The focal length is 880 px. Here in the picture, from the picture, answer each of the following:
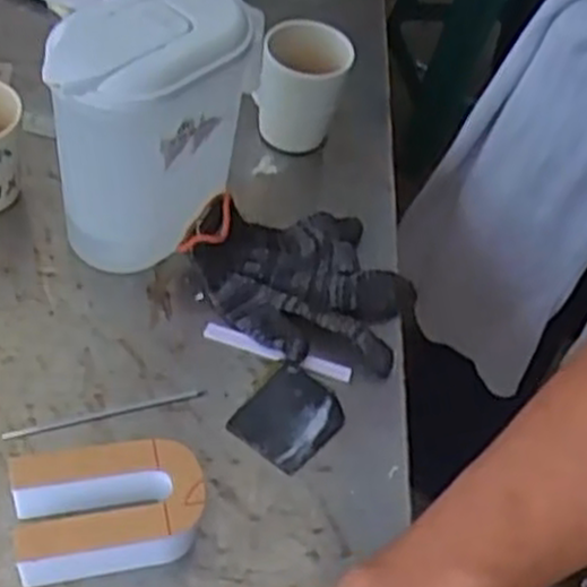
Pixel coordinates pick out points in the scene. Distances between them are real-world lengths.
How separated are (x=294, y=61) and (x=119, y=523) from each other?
40.6 centimetres

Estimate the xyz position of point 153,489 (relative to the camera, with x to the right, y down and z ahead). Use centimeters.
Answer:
(-8.5, 11.8, 53.0)

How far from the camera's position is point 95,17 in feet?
1.82

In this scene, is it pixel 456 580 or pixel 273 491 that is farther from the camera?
pixel 273 491

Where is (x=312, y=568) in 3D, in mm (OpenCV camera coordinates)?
(11, 169, 548)

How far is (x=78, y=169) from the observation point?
0.58 metres

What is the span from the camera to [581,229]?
0.78 m

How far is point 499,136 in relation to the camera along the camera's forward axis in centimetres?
80.8

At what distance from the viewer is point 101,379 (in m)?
0.61

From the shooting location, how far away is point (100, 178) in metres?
0.59

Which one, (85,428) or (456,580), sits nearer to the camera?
(456,580)

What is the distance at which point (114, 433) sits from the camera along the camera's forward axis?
1.921 feet

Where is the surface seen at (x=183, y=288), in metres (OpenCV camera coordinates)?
(-0.085, -0.004, 0.678)

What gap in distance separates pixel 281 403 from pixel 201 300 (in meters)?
0.11

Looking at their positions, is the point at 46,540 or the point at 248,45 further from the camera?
the point at 248,45

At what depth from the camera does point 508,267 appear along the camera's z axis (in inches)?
34.09

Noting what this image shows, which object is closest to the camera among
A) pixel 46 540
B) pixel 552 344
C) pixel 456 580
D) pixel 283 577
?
pixel 456 580

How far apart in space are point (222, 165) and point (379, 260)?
16.9 cm

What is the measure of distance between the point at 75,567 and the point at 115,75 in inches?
11.60

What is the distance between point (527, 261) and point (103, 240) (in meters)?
0.41

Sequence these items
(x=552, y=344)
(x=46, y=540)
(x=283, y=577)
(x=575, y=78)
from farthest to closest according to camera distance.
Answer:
(x=552, y=344) > (x=575, y=78) > (x=283, y=577) > (x=46, y=540)

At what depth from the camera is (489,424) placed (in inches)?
36.35

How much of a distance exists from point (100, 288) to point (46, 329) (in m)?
0.05
